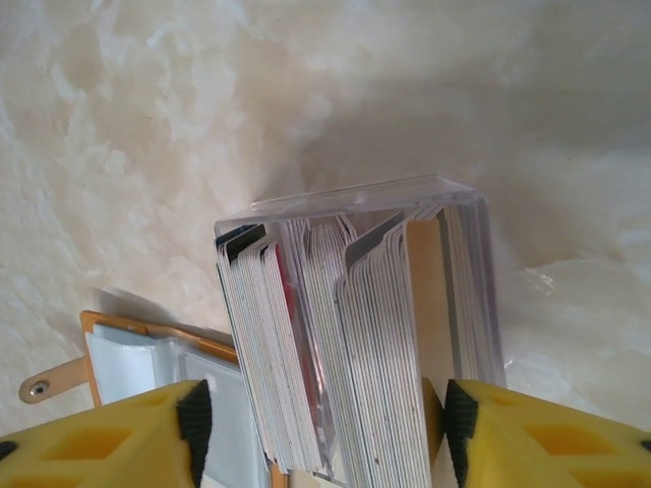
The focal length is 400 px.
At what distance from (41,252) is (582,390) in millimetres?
350

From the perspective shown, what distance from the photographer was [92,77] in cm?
22.9

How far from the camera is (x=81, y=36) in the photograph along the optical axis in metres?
0.22

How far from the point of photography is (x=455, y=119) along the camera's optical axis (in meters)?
0.15

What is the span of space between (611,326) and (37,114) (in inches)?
13.21

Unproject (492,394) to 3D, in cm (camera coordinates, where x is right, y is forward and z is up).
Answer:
(3.4, 8.0, -2.9)

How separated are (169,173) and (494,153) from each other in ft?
0.54

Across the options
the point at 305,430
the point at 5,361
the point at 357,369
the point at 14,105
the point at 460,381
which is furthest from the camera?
the point at 5,361

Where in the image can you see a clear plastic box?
[345,194]

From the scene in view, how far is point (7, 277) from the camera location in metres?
0.33

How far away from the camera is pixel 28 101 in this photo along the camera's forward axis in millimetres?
261

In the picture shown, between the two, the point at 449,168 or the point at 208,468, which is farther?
the point at 208,468

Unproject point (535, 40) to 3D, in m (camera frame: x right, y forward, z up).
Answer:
(0.069, 0.130, 0.068)

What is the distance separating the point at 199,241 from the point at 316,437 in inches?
5.04

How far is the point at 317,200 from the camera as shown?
0.18m

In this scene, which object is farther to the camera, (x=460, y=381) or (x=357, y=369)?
(x=357, y=369)

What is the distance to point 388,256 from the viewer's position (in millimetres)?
102

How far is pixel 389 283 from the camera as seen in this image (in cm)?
10.4
